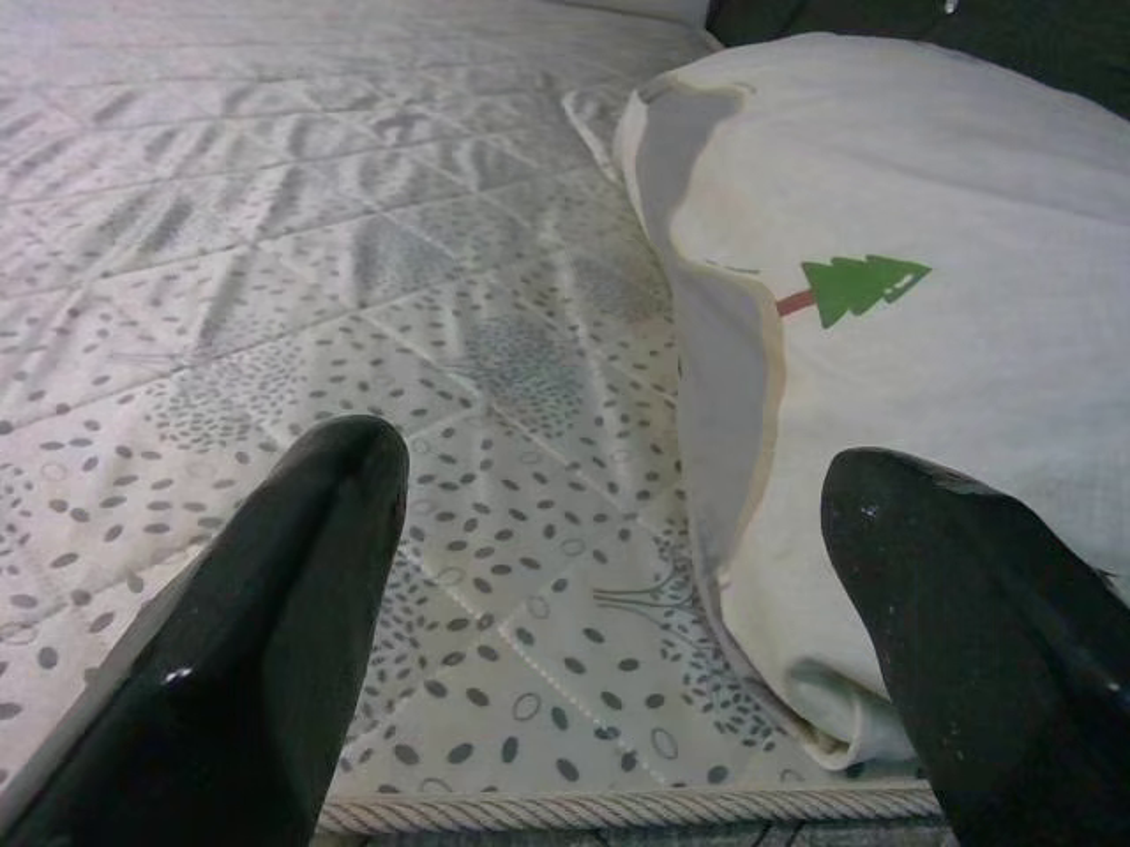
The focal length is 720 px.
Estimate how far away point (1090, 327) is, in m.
0.243
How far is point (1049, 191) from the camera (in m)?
0.299
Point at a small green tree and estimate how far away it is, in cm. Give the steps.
Location: (860, 283)
Opposite edges: (779, 301), (922, 277)
Apparent span = √((922 − 779)² + (301 − 277)²) = 145 px
Physical span ≈ 5.8 cm
Distance from the camera = focal length × physical span / apparent span = 720 × 5.8 / 145 = 28.8 cm
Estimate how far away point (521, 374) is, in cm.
41.3
